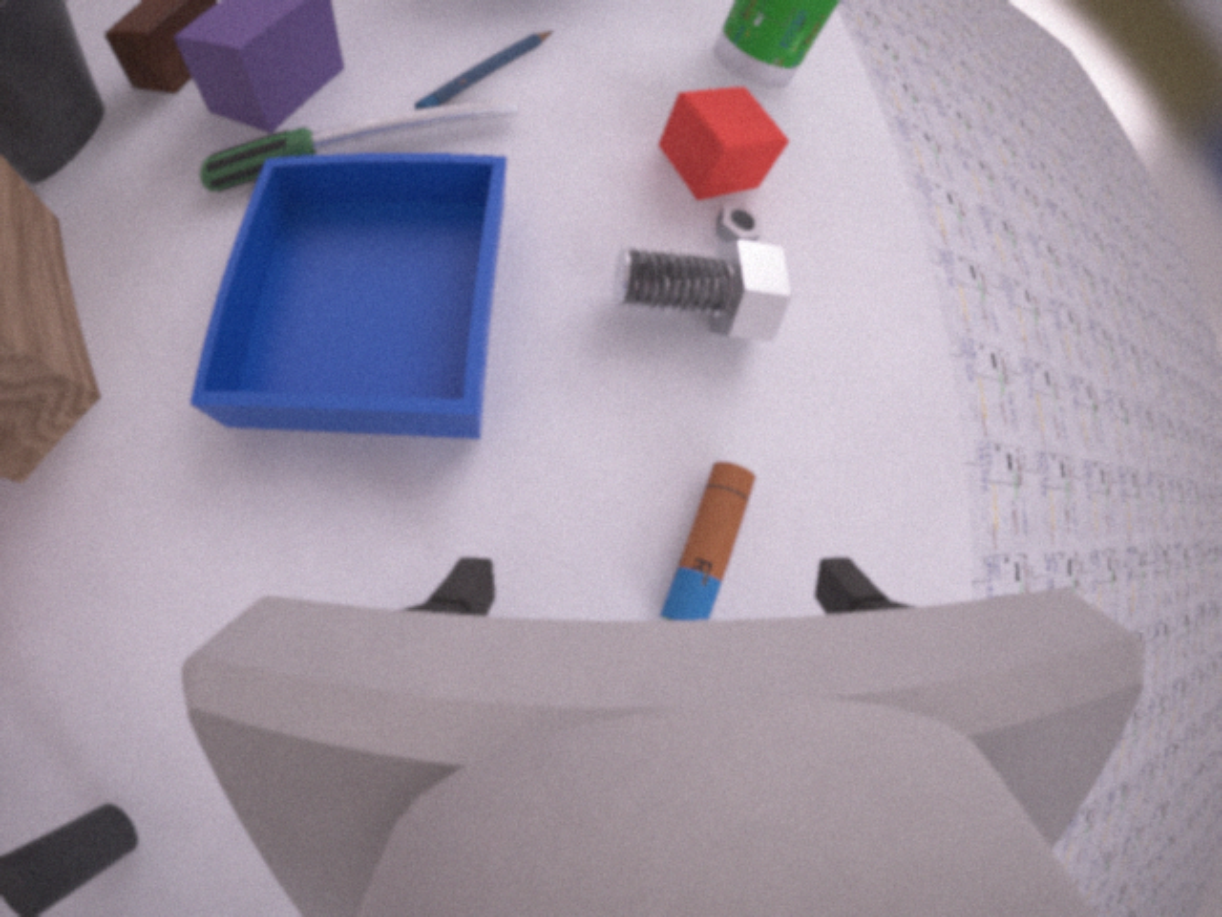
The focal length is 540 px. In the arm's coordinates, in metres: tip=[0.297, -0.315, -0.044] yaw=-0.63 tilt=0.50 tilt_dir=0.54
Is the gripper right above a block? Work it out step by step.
Block: pixel (720, 142)
Where the gripper would land: (637, 582)
Gap right in the image ≈ 0.024 m
Gap up in the image ≈ 0.146 m
Image right, in the arm's axes = (cos(yaw), sin(yaw)) = (cos(-0.63), sin(-0.63)) = (0.808, -0.589)
Image up, in the arm's axes = (-sin(yaw), cos(yaw)) = (0.589, 0.808)
Move = gap right × image right + gap up × image up = 0.024 × (0.808, -0.589) + 0.146 × (0.589, 0.808) = (0.105, 0.104) m
Target = tip + move = (0.297, -0.315) + (0.105, 0.104) = (0.402, -0.211) m
Length of the move = √(0.105² + 0.104²) = 0.148 m
Lined up (within 0.02 m)? 0.148 ≥ 0.02, so no
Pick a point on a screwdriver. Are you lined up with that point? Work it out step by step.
Screwdriver: pixel (304, 142)
Where the gripper would land: (637, 582)
Gap right in the image ≈ -0.129 m
Gap up in the image ≈ 0.150 m
Image right, in the arm's axes = (cos(yaw), sin(yaw)) = (cos(-0.63), sin(-0.63)) = (0.808, -0.589)
Image up, in the arm's axes = (-sin(yaw), cos(yaw)) = (0.589, 0.808)
Move = gap right × image right + gap up × image up = -0.129 × (0.808, -0.589) + 0.150 × (0.589, 0.808) = (-0.016, 0.197) m
Target = tip + move = (0.297, -0.315) + (-0.016, 0.197) = (0.281, -0.118) m
Length of the move = √((-0.016)² + 0.197²) = 0.198 m
Lined up (within 0.02 m)? 0.198 ≥ 0.02, so no
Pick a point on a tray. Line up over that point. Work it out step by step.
Tray: pixel (358, 297)
Where the gripper would land: (637, 582)
Gap right in the image ≈ -0.094 m
Gap up in the image ≈ 0.086 m
Image right, in the arm's axes = (cos(yaw), sin(yaw)) = (cos(-0.63), sin(-0.63)) = (0.808, -0.589)
Image up, in the arm's axes = (-sin(yaw), cos(yaw)) = (0.589, 0.808)
Move = gap right × image right + gap up × image up = -0.094 × (0.808, -0.589) + 0.086 × (0.589, 0.808) = (-0.025, 0.125) m
Target = tip + move = (0.297, -0.315) + (-0.025, 0.125) = (0.272, -0.190) m
Length of the move = √((-0.025)² + 0.125²) = 0.127 m
Lined up before the move (within 0.02 m)? 0.127 ≥ 0.02, so no
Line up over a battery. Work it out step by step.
Battery: pixel (709, 543)
Where the gripper would land: (637, 582)
Gap right in the image ≈ 0.018 m
Gap up in the image ≈ 0.011 m
Image right, in the arm's axes = (cos(yaw), sin(yaw)) = (cos(-0.63), sin(-0.63)) = (0.808, -0.589)
Image up, in the arm's axes = (-sin(yaw), cos(yaw)) = (0.589, 0.808)
Move = gap right × image right + gap up × image up = 0.018 × (0.808, -0.589) + 0.011 × (0.589, 0.808) = (0.021, -0.002) m
Target = tip + move = (0.297, -0.315) + (0.021, -0.002) = (0.318, -0.317) m
Length of the move = √(0.021² + (-0.002)²) = 0.021 m
Lined up before the move (within 0.02 m)? 0.021 ≥ 0.02, so no
